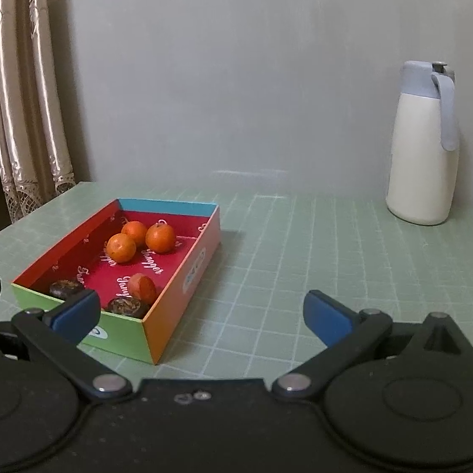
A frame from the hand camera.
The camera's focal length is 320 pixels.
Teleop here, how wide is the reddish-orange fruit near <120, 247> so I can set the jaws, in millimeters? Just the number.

39

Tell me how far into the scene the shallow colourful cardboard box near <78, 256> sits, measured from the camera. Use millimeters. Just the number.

393

